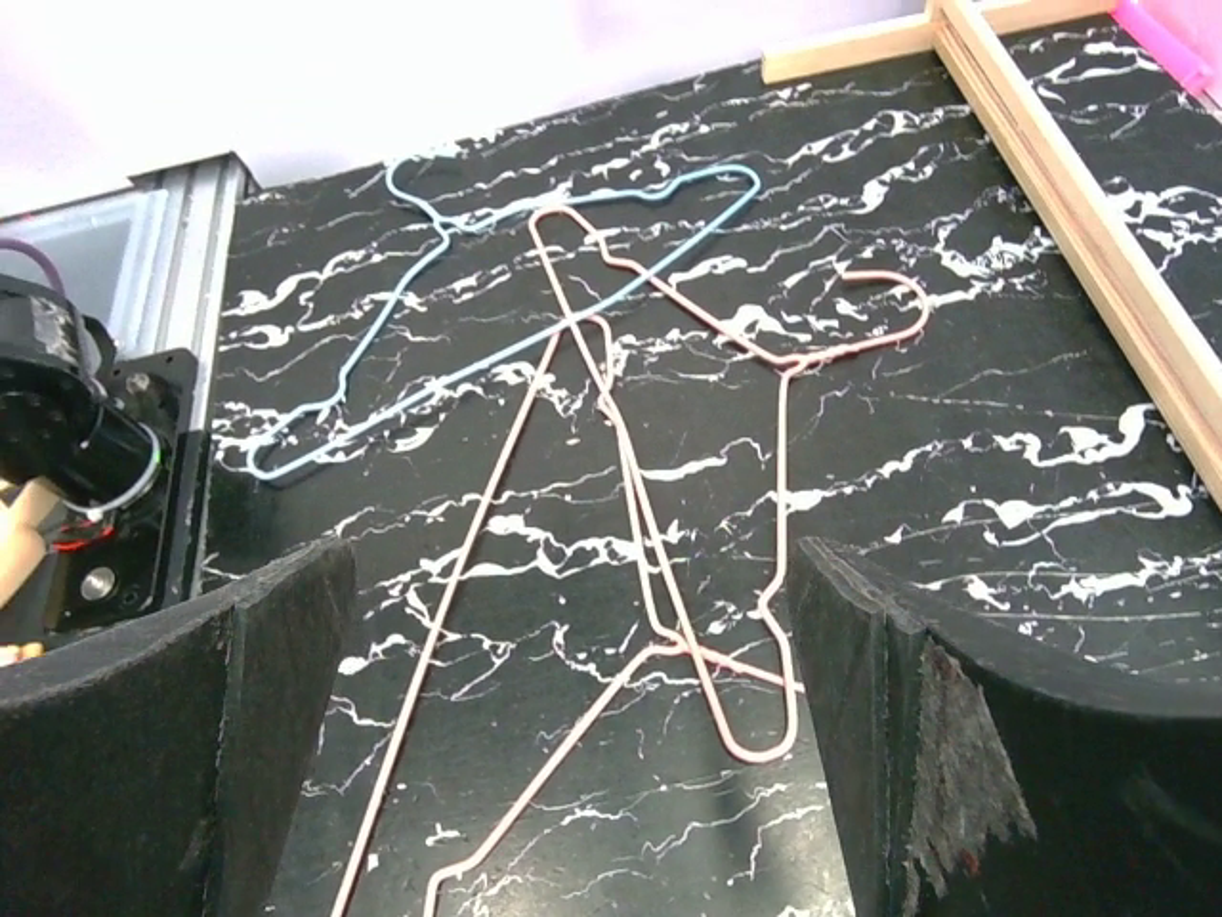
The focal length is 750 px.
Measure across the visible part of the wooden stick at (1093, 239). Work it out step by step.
Physical size ≈ 3.7 cm
Edge pixels: (1066, 256), (1121, 222)
Size in the image = √((1121 − 1066)² + (256 − 222)²) = 65 px
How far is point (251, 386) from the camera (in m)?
0.508
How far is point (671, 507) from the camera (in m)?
0.417
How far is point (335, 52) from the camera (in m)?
0.574
